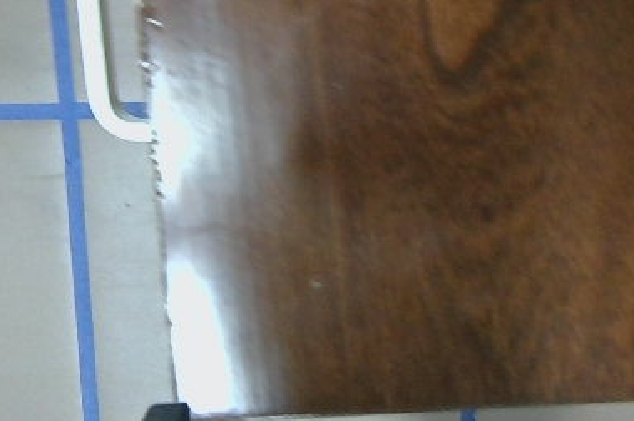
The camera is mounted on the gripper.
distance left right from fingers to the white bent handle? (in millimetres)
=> Left 153 millimetres
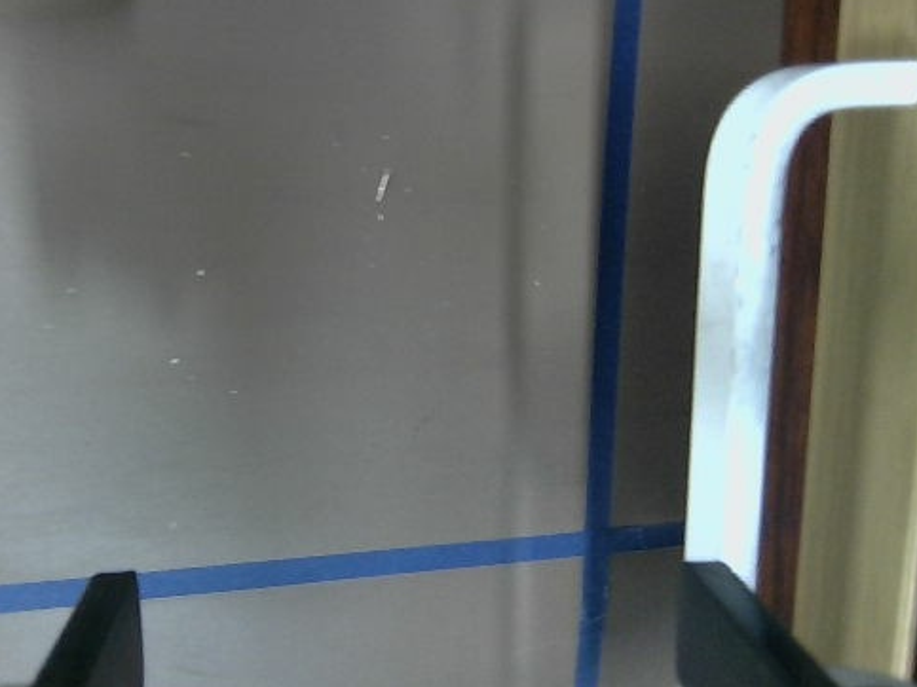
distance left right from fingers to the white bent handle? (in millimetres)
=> Right 75 millimetres
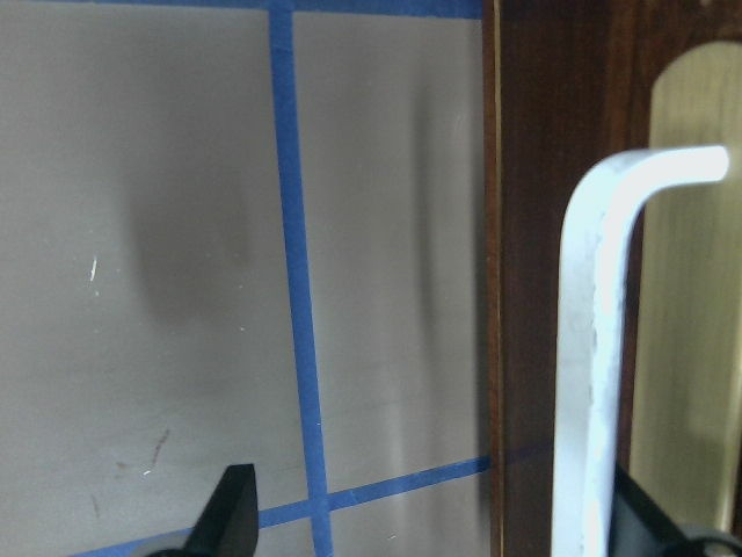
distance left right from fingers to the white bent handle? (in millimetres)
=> Right 39 millimetres
